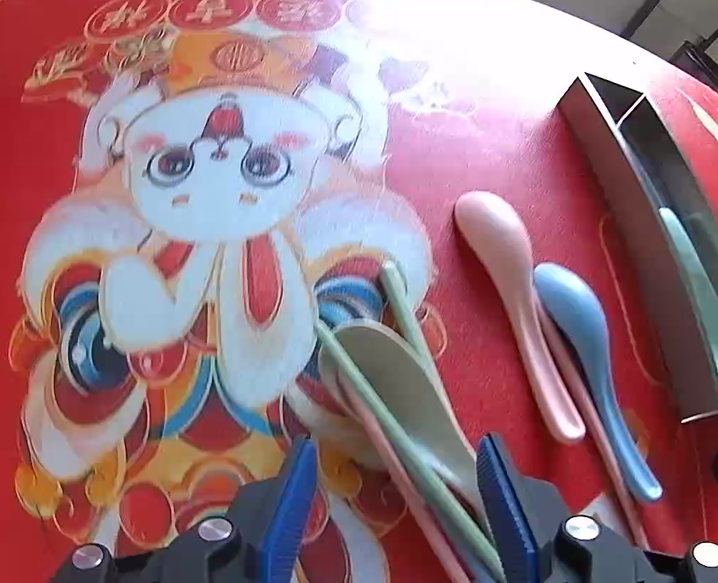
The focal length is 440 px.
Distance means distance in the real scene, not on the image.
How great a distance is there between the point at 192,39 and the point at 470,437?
321mm

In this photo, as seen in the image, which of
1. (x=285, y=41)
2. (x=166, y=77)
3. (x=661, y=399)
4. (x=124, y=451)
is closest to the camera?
(x=124, y=451)

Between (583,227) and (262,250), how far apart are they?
20.4 cm

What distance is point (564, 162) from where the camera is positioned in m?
0.292

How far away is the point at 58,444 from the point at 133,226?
0.363 ft

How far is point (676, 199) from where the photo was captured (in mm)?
295

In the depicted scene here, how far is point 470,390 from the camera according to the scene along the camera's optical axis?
0.201 m

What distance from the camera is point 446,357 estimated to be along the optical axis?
0.675 ft

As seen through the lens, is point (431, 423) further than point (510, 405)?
No

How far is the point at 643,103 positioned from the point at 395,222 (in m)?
0.284

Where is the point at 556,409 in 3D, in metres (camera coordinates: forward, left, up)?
(0.193, -0.095, -0.056)

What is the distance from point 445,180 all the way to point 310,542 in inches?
8.14

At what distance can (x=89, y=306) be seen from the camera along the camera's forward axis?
7.12 inches

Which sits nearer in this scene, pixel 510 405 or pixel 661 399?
pixel 510 405

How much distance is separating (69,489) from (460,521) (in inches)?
6.62

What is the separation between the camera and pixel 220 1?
0.300 meters

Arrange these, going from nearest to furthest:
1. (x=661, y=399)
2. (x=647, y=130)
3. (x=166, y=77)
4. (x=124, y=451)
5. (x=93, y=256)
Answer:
(x=124, y=451) → (x=93, y=256) → (x=661, y=399) → (x=166, y=77) → (x=647, y=130)

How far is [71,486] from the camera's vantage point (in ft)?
0.478

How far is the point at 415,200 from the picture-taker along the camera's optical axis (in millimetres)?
243

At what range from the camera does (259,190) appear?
0.738 ft

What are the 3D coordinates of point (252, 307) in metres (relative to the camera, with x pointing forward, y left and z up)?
(0.197, 0.049, -0.007)

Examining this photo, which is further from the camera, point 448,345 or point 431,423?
point 448,345

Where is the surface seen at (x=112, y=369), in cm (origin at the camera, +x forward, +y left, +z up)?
(17.2, 11.0, -3.1)
